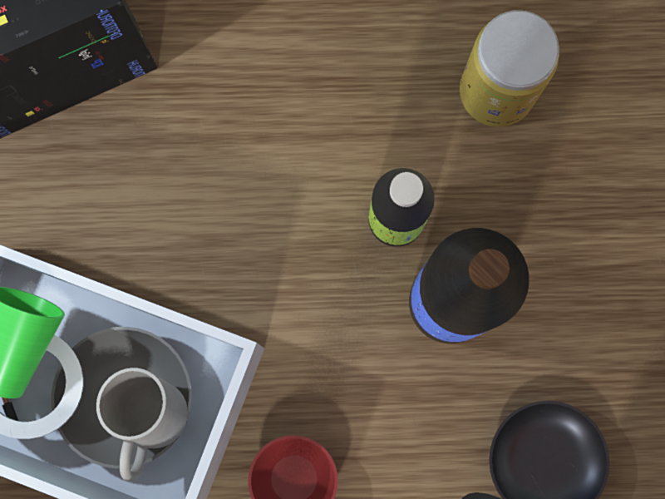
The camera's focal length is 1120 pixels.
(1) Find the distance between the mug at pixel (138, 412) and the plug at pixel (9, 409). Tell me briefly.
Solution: About 5.6 inches.
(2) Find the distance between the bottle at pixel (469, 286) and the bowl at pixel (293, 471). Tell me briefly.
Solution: About 14.0 inches.
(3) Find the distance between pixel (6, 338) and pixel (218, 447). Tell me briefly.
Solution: About 8.8 inches.
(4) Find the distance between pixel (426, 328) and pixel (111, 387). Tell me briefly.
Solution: About 12.3 inches.
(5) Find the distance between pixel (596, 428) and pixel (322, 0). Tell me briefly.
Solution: About 21.4 inches.
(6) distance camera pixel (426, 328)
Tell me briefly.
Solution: 43.8 inches.
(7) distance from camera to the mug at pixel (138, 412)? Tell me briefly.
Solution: Depth: 44.5 inches.
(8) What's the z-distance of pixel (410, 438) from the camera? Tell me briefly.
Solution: 45.9 inches, roughly.
